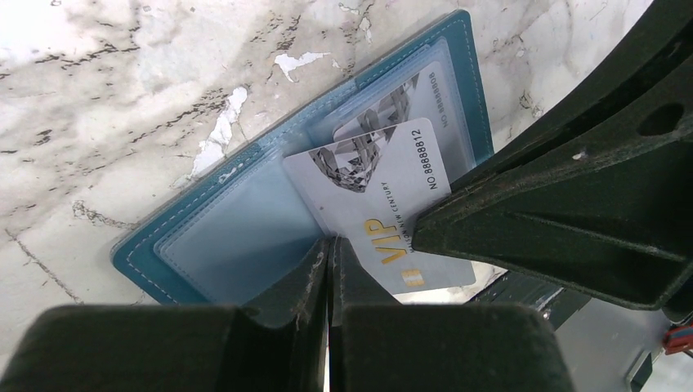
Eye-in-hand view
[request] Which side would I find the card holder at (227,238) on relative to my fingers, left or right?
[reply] left
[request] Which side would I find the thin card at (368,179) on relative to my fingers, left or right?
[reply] right
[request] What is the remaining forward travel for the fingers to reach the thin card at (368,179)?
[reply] 0.7 centimetres
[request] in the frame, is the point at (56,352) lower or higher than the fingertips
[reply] lower
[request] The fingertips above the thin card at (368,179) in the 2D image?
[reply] no
